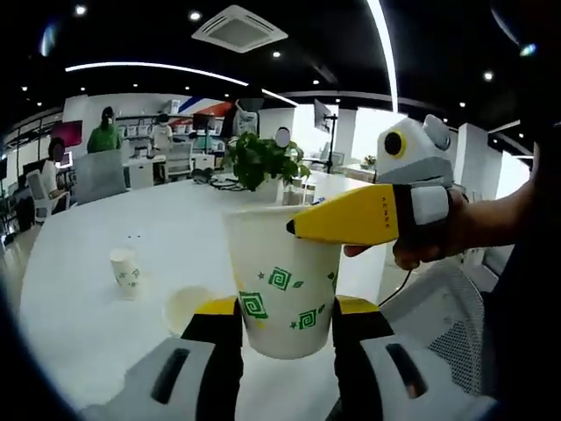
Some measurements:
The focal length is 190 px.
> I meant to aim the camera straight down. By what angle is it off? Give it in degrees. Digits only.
69
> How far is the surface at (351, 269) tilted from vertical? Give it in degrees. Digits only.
90
